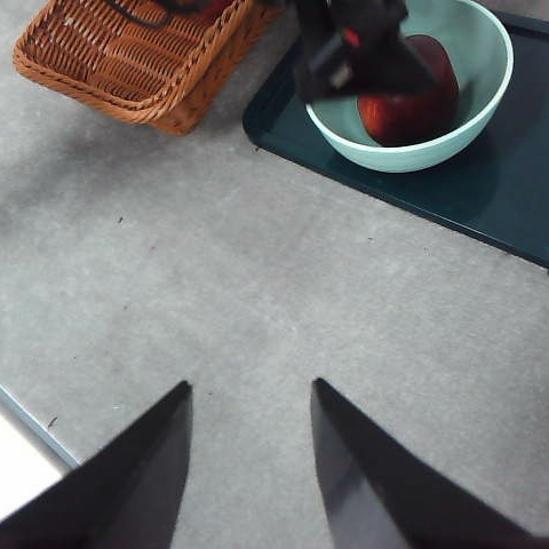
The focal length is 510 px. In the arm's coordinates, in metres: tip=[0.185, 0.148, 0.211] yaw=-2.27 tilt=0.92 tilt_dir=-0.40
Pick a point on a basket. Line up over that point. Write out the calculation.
Basket: at (129, 68)
Going straight down, the gripper lands at: (373, 482)
Gap right in the picture ≈ -0.176 m
Gap up in the picture ≈ 0.350 m
Picture right, in the arm's axes = (cos(yaw), sin(yaw)) = (cos(-2.27), sin(-2.27)) = (-0.644, -0.765)
Picture up, in the arm's axes = (-sin(yaw), cos(yaw)) = (0.765, -0.644)
Move = gap right × picture right + gap up × picture up = -0.176 × (-0.644, -0.765) + 0.350 × (0.765, -0.644) = (0.381, -0.091) m
New position = tip + move = (0.185, 0.148) + (0.381, -0.091) = (0.566, 0.057) m
Length of the move = √(0.381² + (-0.091)²) = 0.392 m
Lined up to begin with (within 0.02 m)? 0.392 ≥ 0.02, so no
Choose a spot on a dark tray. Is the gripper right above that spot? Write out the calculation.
Dark tray: at (523, 191)
Going straight down, the gripper lands at: (373, 482)
Gap right in the picture ≈ 0.107 m
Gap up in the picture ≈ 0.160 m
Picture right, in the arm's axes = (cos(yaw), sin(yaw)) = (cos(-2.27), sin(-2.27)) = (-0.644, -0.765)
Picture up, in the arm's axes = (-sin(yaw), cos(yaw)) = (0.765, -0.644)
Move = gap right × picture right + gap up × picture up = 0.107 × (-0.644, -0.765) + 0.160 × (0.765, -0.644) = (0.053, -0.185) m
New position = tip + move = (0.185, 0.148) + (0.053, -0.185) = (0.238, -0.037) m
Length of the move = √(0.053² + (-0.185)²) = 0.192 m
Lined up (within 0.02 m)? 0.192 ≥ 0.02, so no
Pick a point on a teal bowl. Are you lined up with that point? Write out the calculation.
Teal bowl: at (472, 34)
Going straight down, the gripper lands at: (373, 482)
Gap right in the picture ≈ 0.094 m
Gap up in the picture ≈ 0.250 m
Picture right, in the arm's axes = (cos(yaw), sin(yaw)) = (cos(-2.27), sin(-2.27)) = (-0.644, -0.765)
Picture up, in the arm's axes = (-sin(yaw), cos(yaw)) = (0.765, -0.644)
Move = gap right × picture right + gap up × picture up = 0.094 × (-0.644, -0.765) + 0.250 × (0.765, -0.644) = (0.131, -0.233) m
New position = tip + move = (0.185, 0.148) + (0.131, -0.233) = (0.316, -0.085) m
Length of the move = √(0.131² + (-0.233)²) = 0.267 m
Lined up (within 0.02 m)? 0.267 ≥ 0.02, so no
